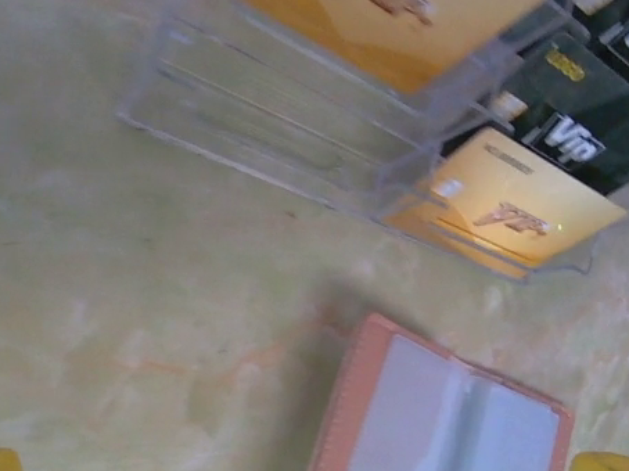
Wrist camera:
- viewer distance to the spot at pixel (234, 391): 180 millimeters
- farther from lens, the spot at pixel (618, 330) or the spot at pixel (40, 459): The spot at pixel (618, 330)
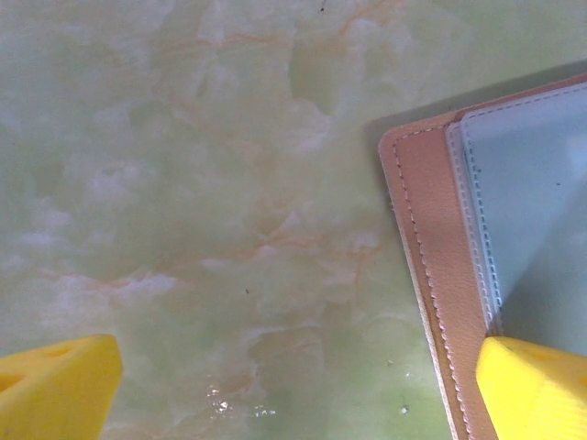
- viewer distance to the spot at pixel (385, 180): 98 millimeters
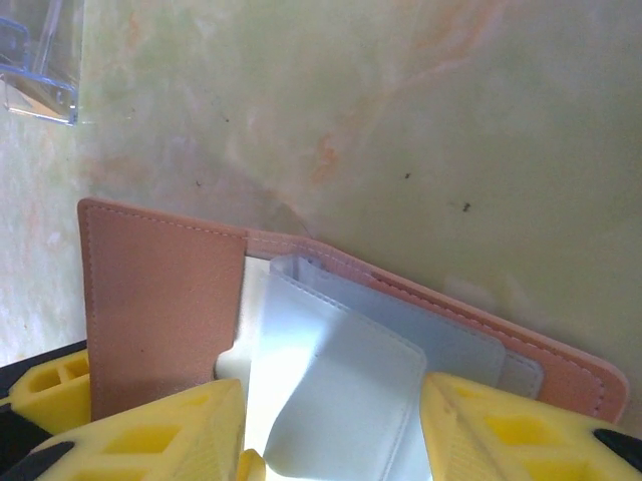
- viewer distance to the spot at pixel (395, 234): 104 millimeters
